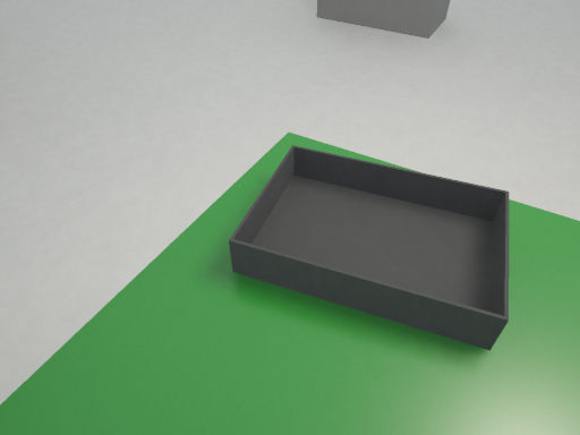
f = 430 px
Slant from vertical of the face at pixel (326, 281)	0 deg
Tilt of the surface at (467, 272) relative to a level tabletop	0 deg
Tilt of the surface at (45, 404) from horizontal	0 deg
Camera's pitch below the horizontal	43 deg
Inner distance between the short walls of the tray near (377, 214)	26.9 cm
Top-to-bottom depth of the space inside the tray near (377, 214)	4.8 cm
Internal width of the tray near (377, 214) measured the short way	18.5 cm
